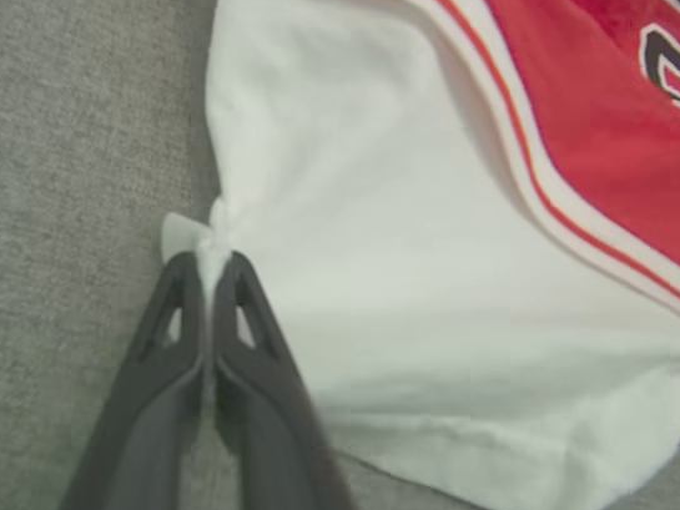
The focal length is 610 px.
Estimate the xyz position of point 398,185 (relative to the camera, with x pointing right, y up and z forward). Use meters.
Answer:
(0.012, 0.015, 0.141)

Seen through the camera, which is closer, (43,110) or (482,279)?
(43,110)

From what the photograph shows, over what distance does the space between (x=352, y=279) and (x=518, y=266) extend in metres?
0.043

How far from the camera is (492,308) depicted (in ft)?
0.466

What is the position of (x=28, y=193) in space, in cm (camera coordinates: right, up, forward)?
(-5.6, 1.1, 10.2)

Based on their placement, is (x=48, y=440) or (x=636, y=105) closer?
(x=48, y=440)

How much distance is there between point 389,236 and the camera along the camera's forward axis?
136 millimetres

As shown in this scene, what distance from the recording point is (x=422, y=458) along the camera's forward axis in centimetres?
13.1

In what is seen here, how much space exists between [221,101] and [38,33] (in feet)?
0.131

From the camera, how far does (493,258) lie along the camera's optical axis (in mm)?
148

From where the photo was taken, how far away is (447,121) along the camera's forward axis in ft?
0.495

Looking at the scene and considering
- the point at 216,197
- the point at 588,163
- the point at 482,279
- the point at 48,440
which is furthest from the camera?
the point at 588,163

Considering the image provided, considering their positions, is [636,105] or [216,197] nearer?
[216,197]

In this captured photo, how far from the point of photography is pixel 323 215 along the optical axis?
0.130 meters

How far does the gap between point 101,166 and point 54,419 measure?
47 millimetres

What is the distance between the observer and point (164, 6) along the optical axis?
13.0 centimetres

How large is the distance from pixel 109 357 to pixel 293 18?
0.086 m

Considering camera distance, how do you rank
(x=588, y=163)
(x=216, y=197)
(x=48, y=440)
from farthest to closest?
(x=588, y=163) → (x=216, y=197) → (x=48, y=440)

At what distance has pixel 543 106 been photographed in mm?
167

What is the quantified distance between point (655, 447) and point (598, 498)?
21mm

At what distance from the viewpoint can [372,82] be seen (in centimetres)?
14.3

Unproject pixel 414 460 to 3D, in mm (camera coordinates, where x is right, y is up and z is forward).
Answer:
(14, -41, 131)

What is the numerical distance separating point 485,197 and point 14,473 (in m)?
0.115
